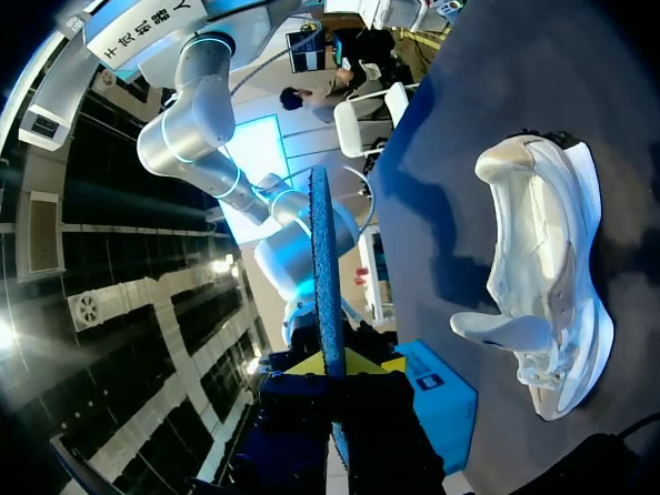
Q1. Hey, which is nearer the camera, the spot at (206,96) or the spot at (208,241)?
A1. The spot at (206,96)

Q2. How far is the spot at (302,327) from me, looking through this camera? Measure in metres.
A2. 0.23 m

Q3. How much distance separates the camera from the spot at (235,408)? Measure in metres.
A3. 4.62 m

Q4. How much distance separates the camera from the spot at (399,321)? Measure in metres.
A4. 0.93 m

